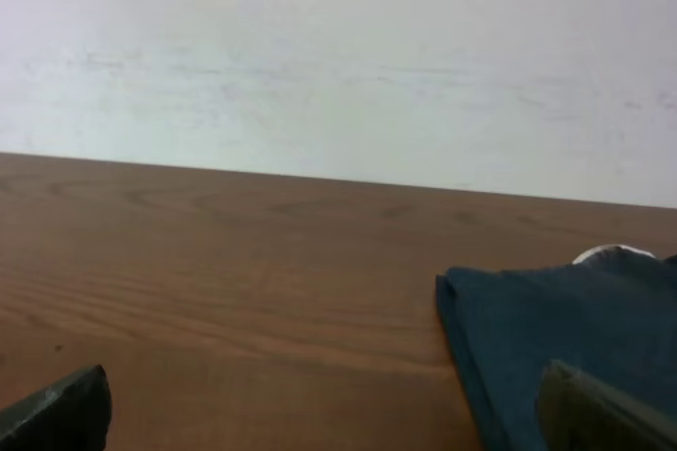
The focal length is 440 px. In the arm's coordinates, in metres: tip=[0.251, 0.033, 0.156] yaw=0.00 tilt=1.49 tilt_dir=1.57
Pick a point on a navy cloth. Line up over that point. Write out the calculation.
Navy cloth: pixel (641, 317)
Spot straight below the gripper: below the picture
Offset right in the picture: about 0.228 m
Offset up in the picture: about 0.179 m
Picture right, in the arm's axes = (cos(yaw), sin(yaw)) = (cos(0.00), sin(0.00)) = (1.000, 0.000)
Picture up, in the arm's axes = (-sin(yaw), cos(yaw)) = (0.000, 1.000)
Move = offset right * picture right + offset up * picture up = 0.228 * (1.000, 0.000) + 0.179 * (0.000, 1.000) = (0.228, 0.179) m
Target = tip + move = (0.251, 0.033) + (0.228, 0.179) = (0.479, 0.212) m
Distance to move = sqrt(0.228^2 + 0.179^2) = 0.290 m
Lined up to begin with (within 0.02 m)? 0.290 >= 0.02, so no
